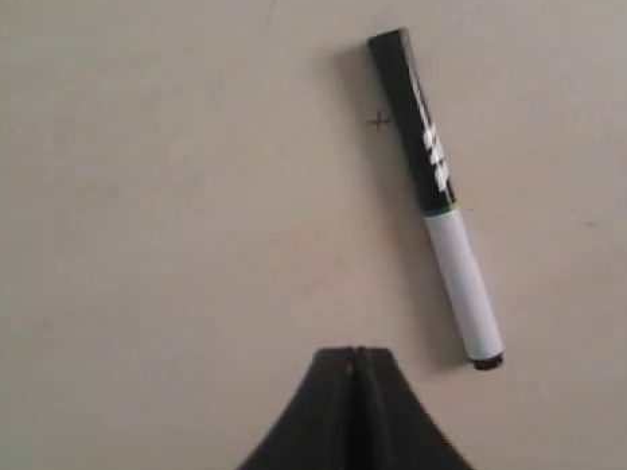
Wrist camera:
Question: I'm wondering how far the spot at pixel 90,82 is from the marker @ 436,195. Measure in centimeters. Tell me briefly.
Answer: Looks like 14.6 cm.

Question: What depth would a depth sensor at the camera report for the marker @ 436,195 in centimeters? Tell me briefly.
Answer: That's 27.5 cm.

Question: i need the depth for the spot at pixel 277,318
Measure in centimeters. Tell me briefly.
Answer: I'd say 28.4 cm.

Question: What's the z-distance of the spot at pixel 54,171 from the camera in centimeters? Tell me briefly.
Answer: Its depth is about 26.7 cm.

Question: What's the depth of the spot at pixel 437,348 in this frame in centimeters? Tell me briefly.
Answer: Around 29.5 cm.

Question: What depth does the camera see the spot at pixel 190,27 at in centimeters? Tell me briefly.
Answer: I'd say 27.0 cm.

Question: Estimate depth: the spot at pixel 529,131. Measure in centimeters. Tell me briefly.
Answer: That's 29.2 cm.

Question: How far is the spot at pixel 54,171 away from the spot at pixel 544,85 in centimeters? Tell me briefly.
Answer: approx 21.0 cm

